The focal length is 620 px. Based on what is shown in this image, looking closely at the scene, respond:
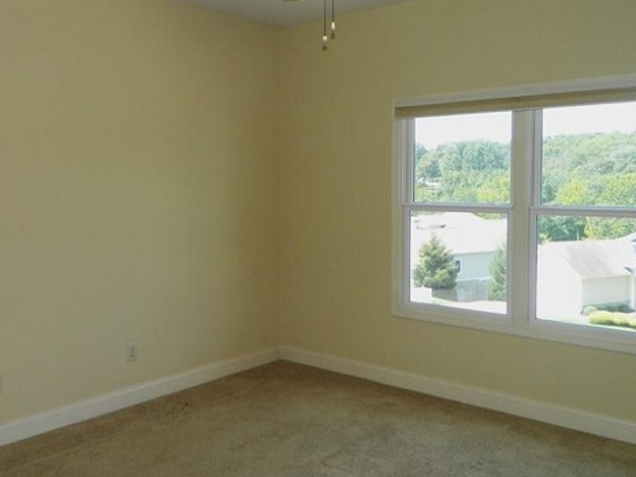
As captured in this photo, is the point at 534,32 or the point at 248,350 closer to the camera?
the point at 534,32

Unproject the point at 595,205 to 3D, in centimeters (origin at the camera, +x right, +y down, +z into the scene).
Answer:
(156, -19, 356)

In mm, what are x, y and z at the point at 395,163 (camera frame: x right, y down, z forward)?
(535, -519, 4285)

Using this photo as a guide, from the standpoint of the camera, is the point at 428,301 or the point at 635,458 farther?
the point at 428,301

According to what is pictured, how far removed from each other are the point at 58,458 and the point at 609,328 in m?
3.04

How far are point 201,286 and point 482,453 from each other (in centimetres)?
213

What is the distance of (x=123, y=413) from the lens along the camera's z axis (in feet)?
12.5

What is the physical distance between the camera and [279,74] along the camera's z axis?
4.85 meters

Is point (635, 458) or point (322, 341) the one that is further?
point (322, 341)

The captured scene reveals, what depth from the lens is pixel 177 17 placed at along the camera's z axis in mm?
4064

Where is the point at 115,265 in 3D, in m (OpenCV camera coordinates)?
(-1.26, 0.17, 3.83)

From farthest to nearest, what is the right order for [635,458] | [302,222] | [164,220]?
[302,222] > [164,220] > [635,458]

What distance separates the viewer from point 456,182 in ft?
13.5

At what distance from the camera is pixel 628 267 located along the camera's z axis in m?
3.49

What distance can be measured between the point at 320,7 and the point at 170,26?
1033 millimetres

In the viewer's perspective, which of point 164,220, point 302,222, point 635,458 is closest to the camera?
point 635,458

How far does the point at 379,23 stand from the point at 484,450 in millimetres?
2797

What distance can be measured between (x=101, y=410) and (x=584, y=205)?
3.10 metres

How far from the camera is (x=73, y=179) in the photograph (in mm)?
3571

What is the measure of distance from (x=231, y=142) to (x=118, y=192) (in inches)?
40.7

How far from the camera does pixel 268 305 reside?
4938 mm

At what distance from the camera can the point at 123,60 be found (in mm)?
3772

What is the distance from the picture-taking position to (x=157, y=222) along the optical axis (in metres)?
4.06
